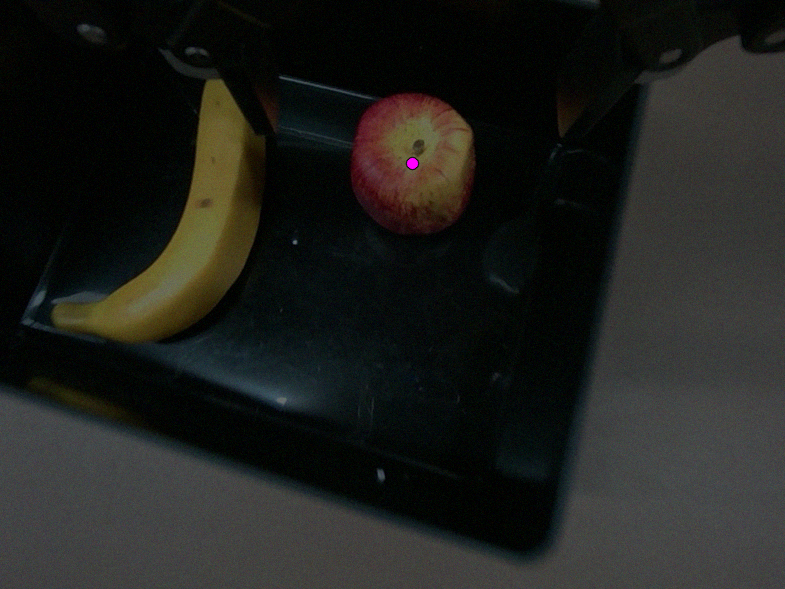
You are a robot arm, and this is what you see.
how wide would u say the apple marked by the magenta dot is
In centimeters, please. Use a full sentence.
Edge to edge, the apple marked by the magenta dot spans 6 centimeters.
